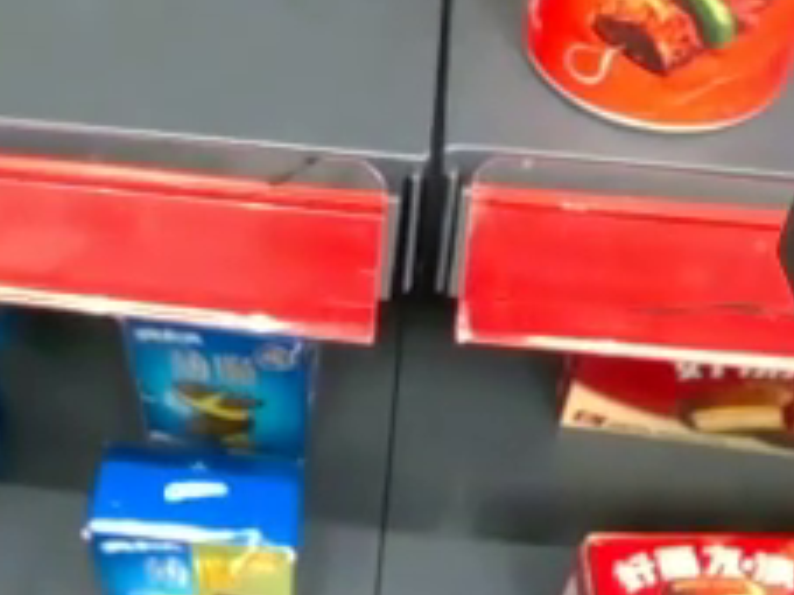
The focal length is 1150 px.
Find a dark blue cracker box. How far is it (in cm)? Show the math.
Location: (194, 509)
Opposite edges: (88, 539), (297, 552)
Size in the image = sqrt((297 - 88)**2 + (552 - 539)**2) = 209 px
Physical size ~ 9.1 cm
Distance from the camera = focal length * physical size / size in the image = 1150 * 9.1 / 209 = 50.1 cm
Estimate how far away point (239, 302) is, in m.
0.280
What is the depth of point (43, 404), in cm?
64.4
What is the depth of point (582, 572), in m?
0.490
